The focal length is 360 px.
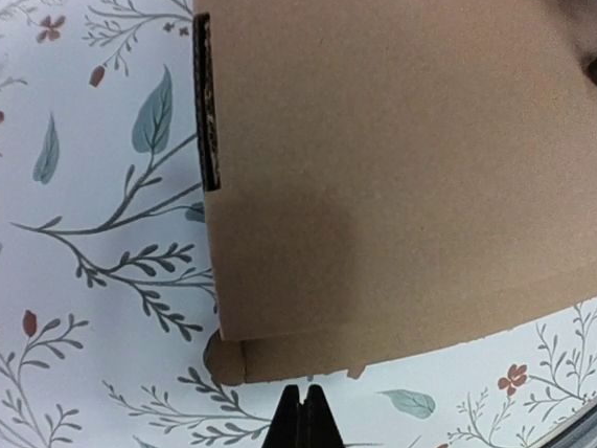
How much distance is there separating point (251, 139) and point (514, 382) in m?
0.17

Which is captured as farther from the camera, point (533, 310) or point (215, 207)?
point (533, 310)

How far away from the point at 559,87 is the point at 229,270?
0.428 ft

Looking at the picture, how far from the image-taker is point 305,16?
0.285ft

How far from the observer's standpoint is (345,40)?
89mm

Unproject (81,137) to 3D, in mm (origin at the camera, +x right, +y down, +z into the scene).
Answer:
(-80, -31, 111)

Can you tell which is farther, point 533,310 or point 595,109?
point 533,310

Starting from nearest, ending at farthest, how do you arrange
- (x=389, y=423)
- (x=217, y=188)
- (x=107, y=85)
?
(x=217, y=188) < (x=107, y=85) < (x=389, y=423)

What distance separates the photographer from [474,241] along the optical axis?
0.320 feet

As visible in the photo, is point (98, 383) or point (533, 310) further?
point (533, 310)

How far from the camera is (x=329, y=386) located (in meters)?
0.13

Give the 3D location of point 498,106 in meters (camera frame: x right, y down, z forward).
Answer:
(0.063, -0.037, 0.097)

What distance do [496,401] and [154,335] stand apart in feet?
0.52

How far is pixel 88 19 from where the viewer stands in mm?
108

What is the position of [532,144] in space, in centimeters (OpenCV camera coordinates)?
(7.8, -2.6, 10.0)

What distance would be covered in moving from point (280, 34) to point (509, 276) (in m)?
0.10

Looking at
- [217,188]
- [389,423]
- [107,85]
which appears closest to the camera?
[217,188]

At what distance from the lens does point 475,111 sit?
0.10 metres

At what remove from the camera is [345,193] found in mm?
91

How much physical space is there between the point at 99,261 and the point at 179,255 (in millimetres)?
31

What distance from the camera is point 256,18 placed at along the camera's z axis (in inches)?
3.37

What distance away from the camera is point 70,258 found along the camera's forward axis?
0.372 feet
